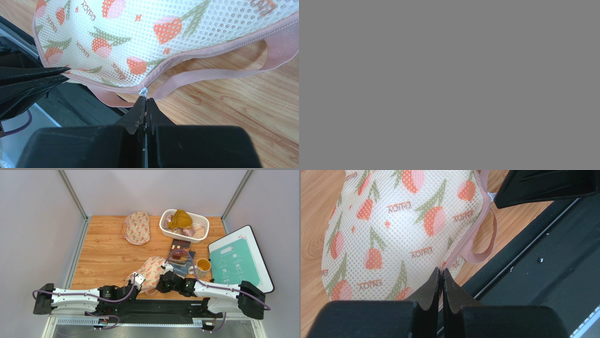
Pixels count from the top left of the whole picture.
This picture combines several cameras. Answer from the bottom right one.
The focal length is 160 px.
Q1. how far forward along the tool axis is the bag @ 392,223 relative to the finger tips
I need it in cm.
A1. approximately 3.9 cm

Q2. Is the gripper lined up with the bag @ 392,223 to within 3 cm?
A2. no

